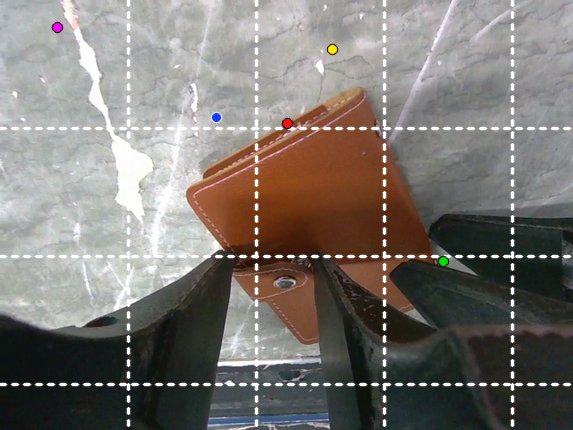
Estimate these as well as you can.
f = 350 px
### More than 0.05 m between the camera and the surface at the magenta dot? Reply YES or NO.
YES

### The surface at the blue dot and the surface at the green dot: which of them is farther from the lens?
the surface at the green dot

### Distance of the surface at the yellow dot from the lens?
around 0.124 m

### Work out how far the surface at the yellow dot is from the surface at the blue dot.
around 0.050 m

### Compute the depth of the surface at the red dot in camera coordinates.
around 0.134 m

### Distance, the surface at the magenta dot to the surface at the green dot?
around 0.187 m

